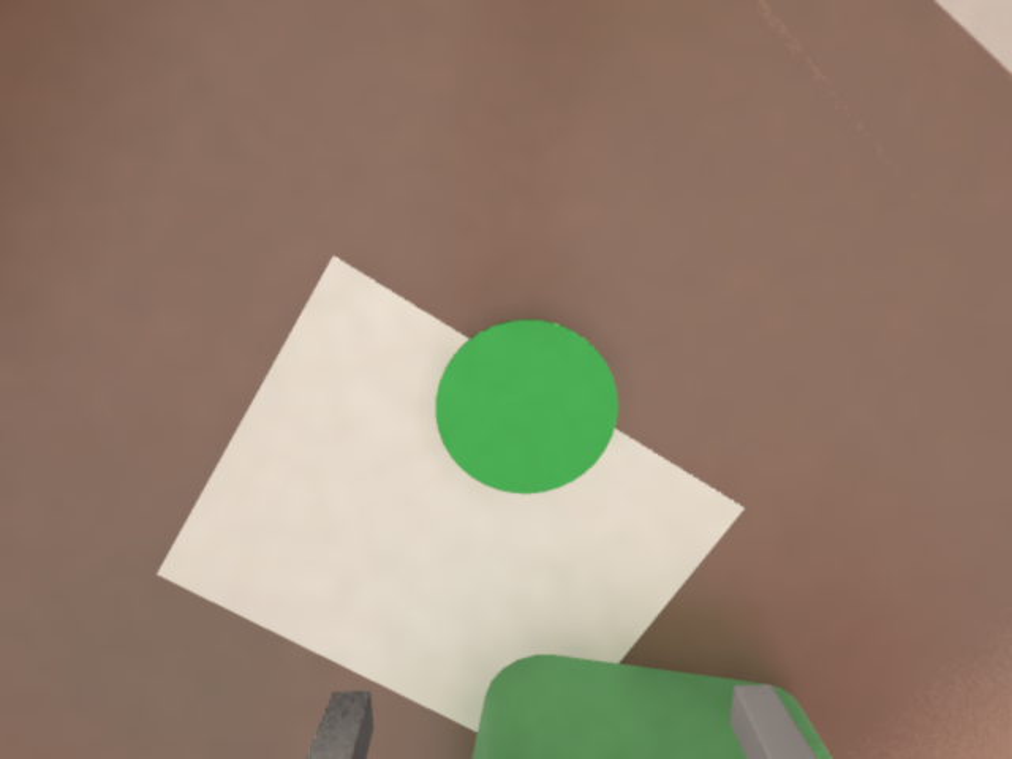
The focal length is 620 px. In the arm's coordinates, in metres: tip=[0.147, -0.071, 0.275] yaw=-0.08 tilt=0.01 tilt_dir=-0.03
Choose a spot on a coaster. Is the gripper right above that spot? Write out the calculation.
Coaster: pixel (525, 407)
Going straight down, the gripper lands at: (518, 415)
Offset right in the picture ≈ 0.004 m
Offset up in the picture ≈ 0.004 m
Picture right, in the arm's axes = (cos(yaw), sin(yaw)) = (cos(-0.08), sin(-0.08)) = (0.997, -0.080)
Picture up, in the arm's axes = (-sin(yaw), cos(yaw)) = (0.080, 0.997)
Move = offset right × picture right + offset up × picture up = 0.004 × (0.997, -0.080) + 0.004 × (0.080, 0.997) = (0.004, 0.004) m
Goal = tip + move = (0.147, -0.071) + (0.004, 0.004) = (0.151, -0.067) m
Length of the move = √(0.004² + 0.004²) = 0.006 m
Lined up (within 0.02 m)? 0.006 < 0.02, so yes
